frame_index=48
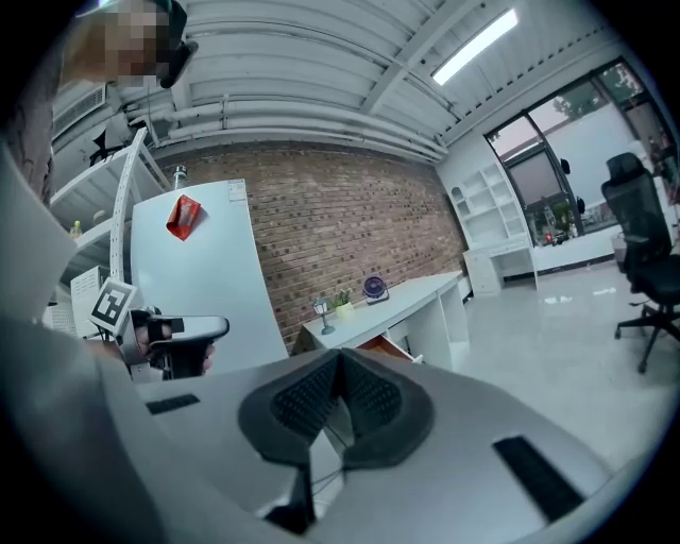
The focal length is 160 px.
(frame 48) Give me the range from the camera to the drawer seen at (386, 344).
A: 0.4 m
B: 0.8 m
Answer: B
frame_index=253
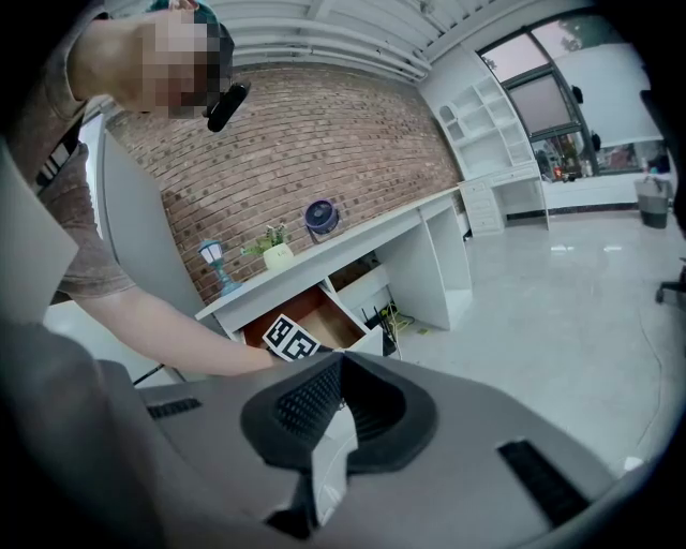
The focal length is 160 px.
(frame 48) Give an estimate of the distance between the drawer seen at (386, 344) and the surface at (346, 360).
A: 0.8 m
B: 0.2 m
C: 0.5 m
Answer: A
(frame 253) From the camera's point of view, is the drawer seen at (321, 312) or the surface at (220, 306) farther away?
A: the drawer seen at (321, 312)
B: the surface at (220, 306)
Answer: A
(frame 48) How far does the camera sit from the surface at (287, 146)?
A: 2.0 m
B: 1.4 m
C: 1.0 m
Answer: B
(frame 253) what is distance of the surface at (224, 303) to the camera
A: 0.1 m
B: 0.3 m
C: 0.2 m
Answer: B
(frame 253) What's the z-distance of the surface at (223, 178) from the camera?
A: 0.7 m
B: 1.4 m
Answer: A
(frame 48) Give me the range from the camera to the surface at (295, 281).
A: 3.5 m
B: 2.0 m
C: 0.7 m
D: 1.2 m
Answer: D
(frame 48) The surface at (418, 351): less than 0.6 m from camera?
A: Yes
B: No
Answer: B
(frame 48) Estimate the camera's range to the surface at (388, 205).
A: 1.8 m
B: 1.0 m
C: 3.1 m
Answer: A
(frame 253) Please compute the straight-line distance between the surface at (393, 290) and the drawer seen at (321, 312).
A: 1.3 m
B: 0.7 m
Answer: B
